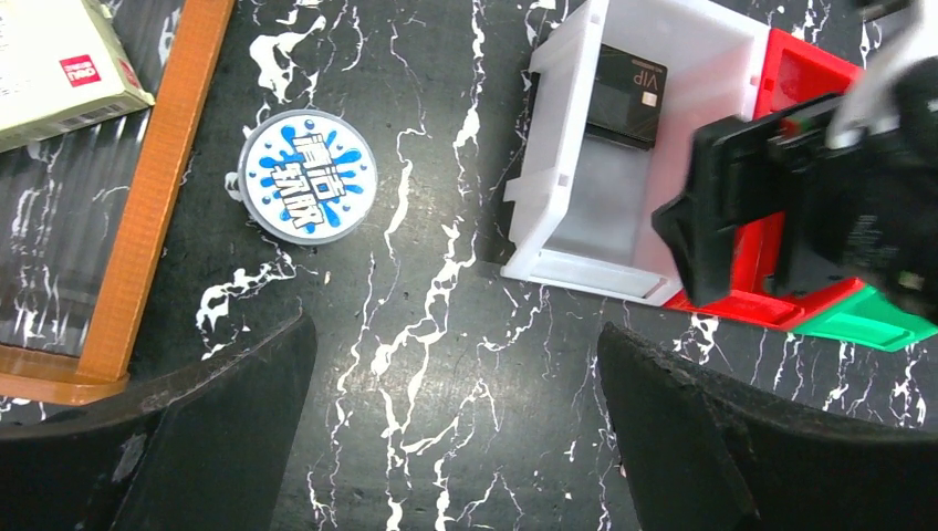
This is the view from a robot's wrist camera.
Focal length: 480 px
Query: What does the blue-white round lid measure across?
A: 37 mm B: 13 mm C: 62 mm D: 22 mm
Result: C
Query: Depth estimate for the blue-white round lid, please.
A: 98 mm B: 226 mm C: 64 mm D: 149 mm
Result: B
